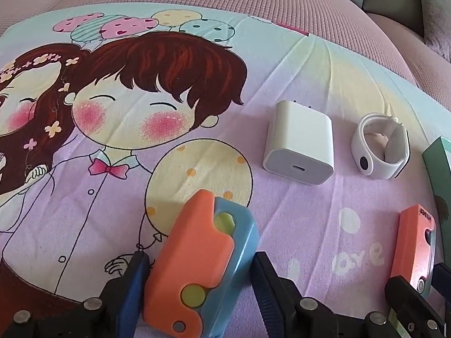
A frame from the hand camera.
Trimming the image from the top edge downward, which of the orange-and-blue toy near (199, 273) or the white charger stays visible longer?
The orange-and-blue toy
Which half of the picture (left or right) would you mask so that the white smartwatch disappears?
Right
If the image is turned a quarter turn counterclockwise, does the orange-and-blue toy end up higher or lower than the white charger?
Lower
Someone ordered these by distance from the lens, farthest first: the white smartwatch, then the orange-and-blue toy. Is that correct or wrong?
Correct
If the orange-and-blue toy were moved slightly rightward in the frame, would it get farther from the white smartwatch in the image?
No
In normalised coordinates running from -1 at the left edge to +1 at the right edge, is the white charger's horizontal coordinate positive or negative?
Positive
